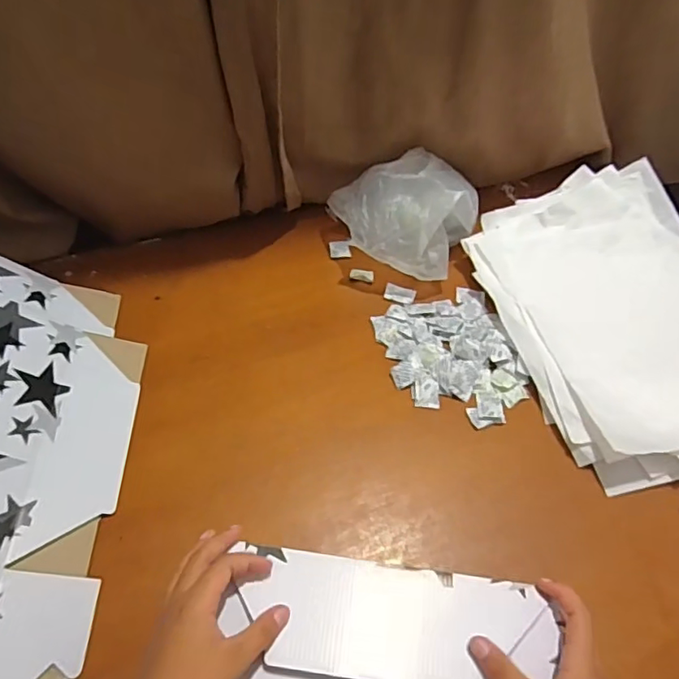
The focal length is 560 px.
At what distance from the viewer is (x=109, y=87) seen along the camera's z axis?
580mm

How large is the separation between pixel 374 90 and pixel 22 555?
643mm

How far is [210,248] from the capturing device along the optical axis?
32.80 inches

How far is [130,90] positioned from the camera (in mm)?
591

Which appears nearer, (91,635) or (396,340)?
(91,635)

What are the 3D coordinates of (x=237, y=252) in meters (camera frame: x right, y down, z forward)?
(-0.152, -0.130, 0.830)

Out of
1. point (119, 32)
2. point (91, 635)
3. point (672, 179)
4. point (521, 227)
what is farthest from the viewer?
point (672, 179)

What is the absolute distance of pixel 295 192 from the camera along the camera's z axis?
2.542 feet

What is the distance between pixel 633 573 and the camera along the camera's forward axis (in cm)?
54.9

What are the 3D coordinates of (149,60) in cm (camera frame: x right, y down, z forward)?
(-19.9, -29.2, 58.3)

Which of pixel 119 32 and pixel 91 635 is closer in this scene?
pixel 91 635

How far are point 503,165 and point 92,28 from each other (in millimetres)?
582

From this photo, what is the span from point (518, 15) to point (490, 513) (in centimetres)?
56.4

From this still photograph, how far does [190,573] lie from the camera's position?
0.406 meters

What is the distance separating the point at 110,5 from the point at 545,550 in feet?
2.257

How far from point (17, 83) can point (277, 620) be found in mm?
545

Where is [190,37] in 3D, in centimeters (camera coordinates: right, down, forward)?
(-15.6, -31.6, 58.3)

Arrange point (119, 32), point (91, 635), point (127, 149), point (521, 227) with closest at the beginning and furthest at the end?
point (91, 635) < point (119, 32) < point (127, 149) < point (521, 227)

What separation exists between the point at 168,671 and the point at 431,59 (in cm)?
68.0

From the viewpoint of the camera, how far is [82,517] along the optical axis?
0.552 metres

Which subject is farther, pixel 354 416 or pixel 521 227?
pixel 521 227

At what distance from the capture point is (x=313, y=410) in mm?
665

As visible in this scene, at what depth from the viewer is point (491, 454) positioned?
63.0cm
